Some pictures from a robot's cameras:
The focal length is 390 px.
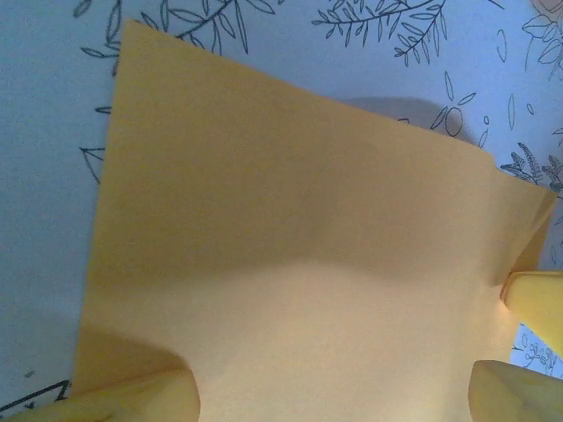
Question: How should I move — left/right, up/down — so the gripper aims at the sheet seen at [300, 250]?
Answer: left 0.8 centimetres and up 2.4 centimetres

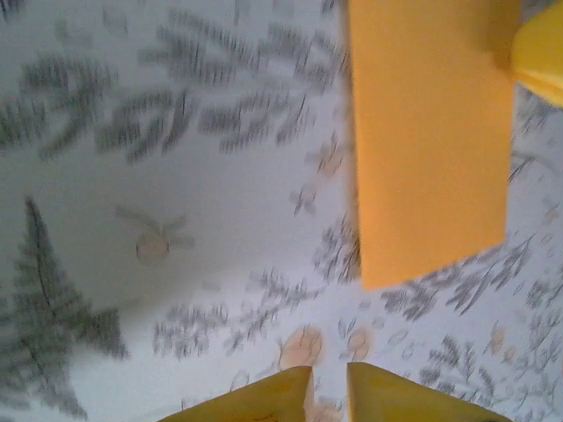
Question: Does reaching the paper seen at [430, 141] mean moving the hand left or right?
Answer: right

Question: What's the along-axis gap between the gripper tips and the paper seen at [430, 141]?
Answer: approximately 9.2 centimetres

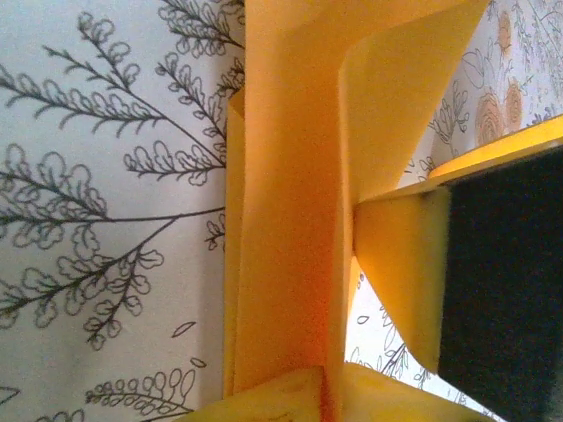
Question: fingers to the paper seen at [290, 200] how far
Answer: approximately 4.5 centimetres

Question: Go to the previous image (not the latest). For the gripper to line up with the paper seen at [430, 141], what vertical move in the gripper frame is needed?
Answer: up 3.9 centimetres

